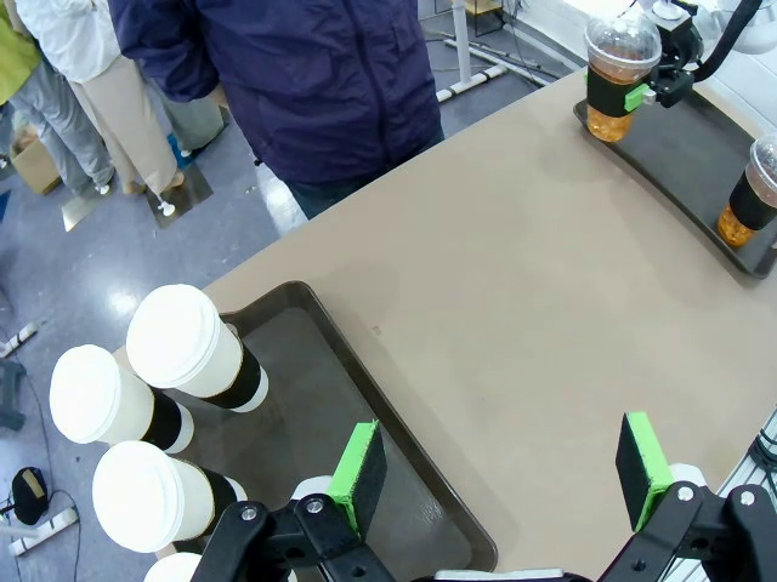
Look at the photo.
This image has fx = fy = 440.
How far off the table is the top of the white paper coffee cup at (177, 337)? It reaches 0.174 metres.
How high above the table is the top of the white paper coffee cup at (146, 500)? Its top is 0.175 metres up.
